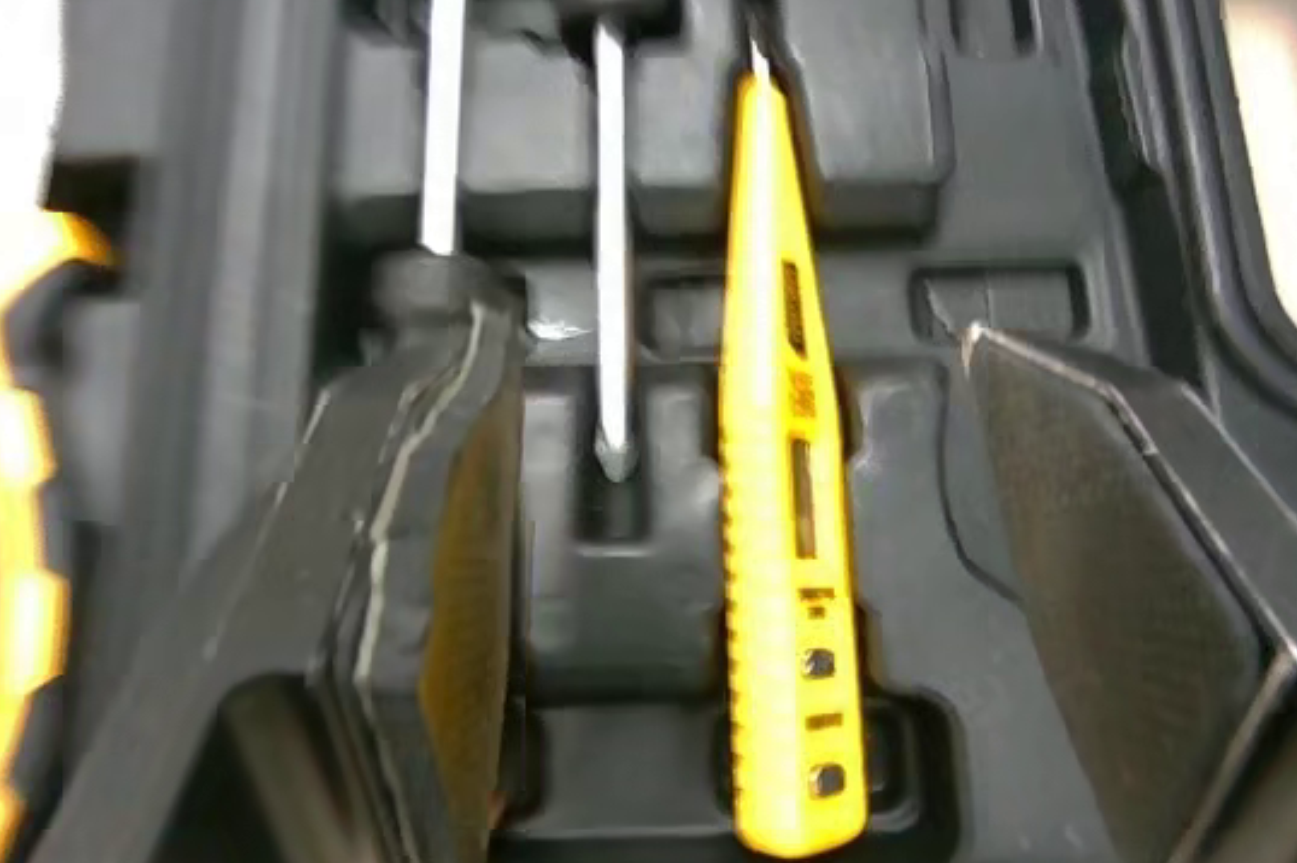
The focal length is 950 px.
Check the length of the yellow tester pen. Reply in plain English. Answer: That's around 11.4 centimeters.
